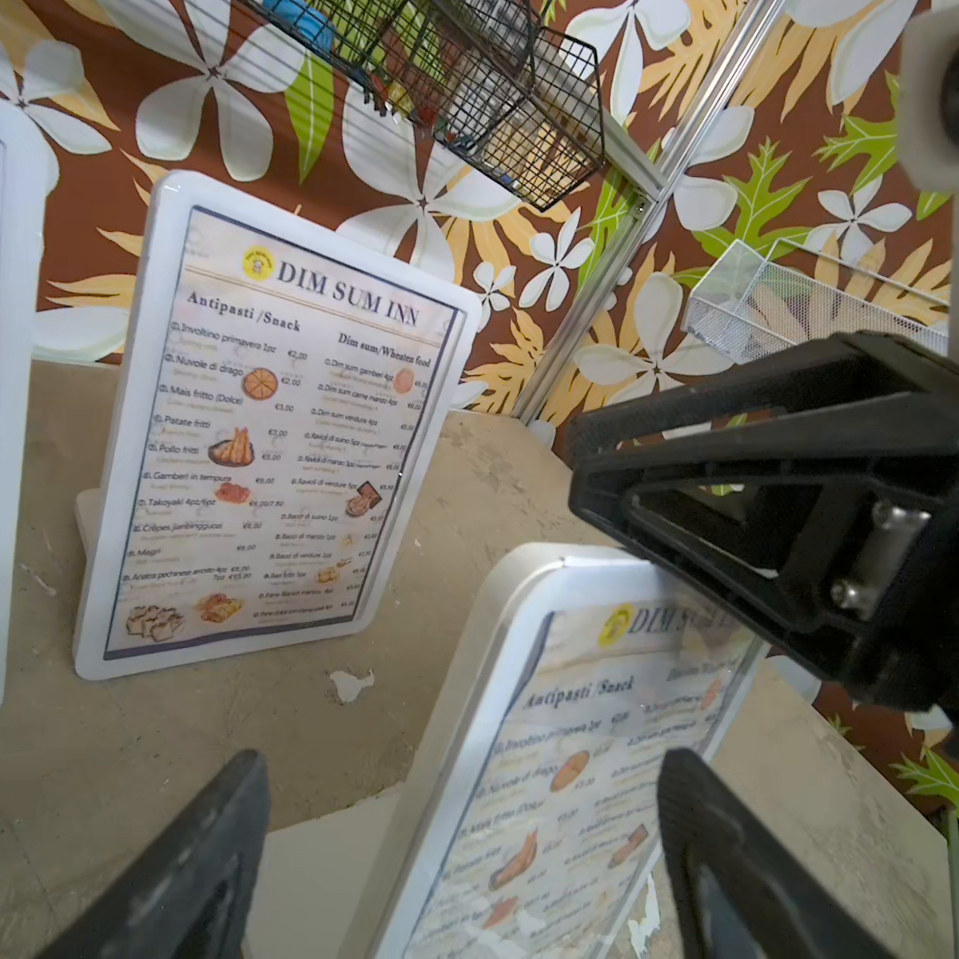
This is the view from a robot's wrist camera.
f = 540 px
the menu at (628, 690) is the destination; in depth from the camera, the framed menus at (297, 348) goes closer
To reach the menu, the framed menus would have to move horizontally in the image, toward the right.
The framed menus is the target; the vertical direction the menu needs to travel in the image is up.
